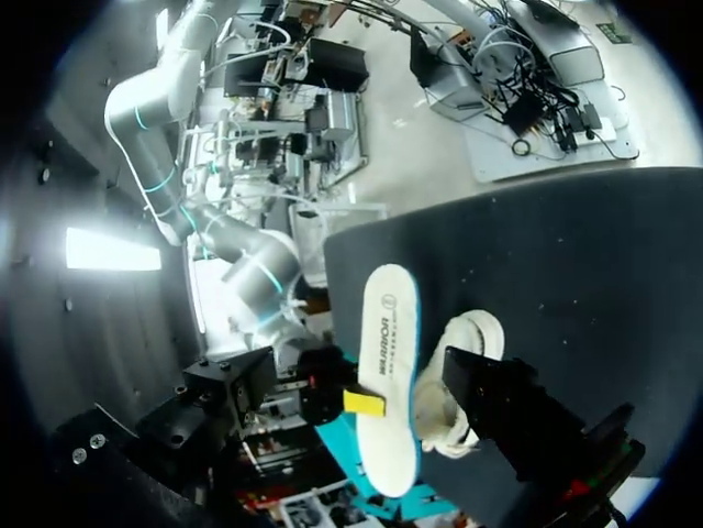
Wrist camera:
Q1. What's the distance from my viewpoint to pixel (478, 416)?
A1. Judging by eye, pixel (478, 416) is 6.7 centimeters from the camera.

Q2. closer one? pixel (213, 314) / pixel (279, 282)
A2. Between pixel (213, 314) and pixel (279, 282), the lens is nearest to pixel (279, 282).

Q3. How far away from the viewer does pixel (428, 171) sit?
A3. Pixel (428, 171) lies at roughly 122.0 centimeters from the camera.

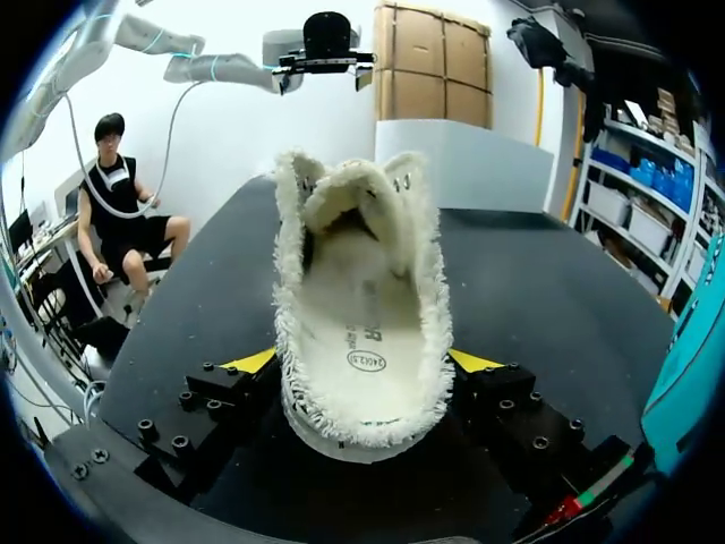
Q4. What's the distance from my viewpoint to pixel (474, 313)?
A4. Judging by eye, pixel (474, 313) is 16.2 centimeters from the camera.

Q5. closer one? pixel (351, 167) / pixel (357, 372)
A5. Between pixel (351, 167) and pixel (357, 372), the lens is nearest to pixel (357, 372).

Q6. How far away from the viewer does pixel (534, 214) sit?
A6. Pixel (534, 214) lies at roughly 39.5 centimeters from the camera.

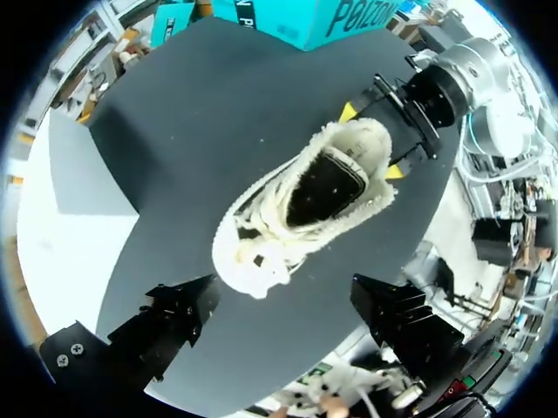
Q7. What's the distance from my viewpoint to pixel (169, 211)?
A7. Judging by eye, pixel (169, 211) is 20.3 centimeters from the camera.

Q8. How far away from the viewer does pixel (173, 280) sit?
A8. Pixel (173, 280) lies at roughly 20.2 centimeters from the camera.

